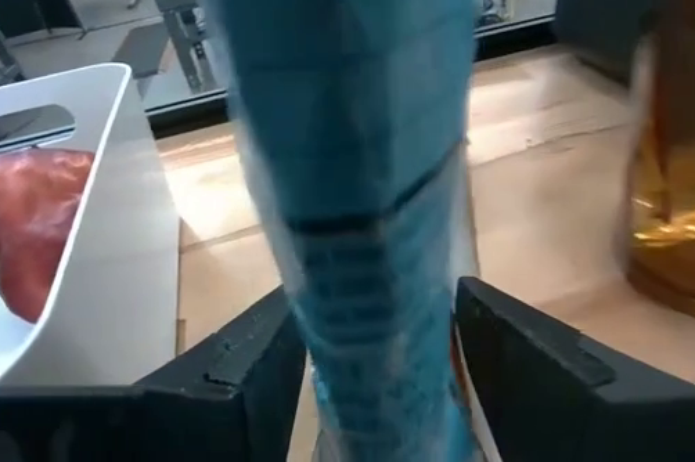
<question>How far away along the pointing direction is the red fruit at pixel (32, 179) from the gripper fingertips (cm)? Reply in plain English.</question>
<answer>Roughly 7.3 cm.</answer>
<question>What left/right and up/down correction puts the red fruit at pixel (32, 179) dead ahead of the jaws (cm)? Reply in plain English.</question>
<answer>Move 13.3 cm to the left and 1.0 cm up to align with the red fruit at pixel (32, 179).</answer>
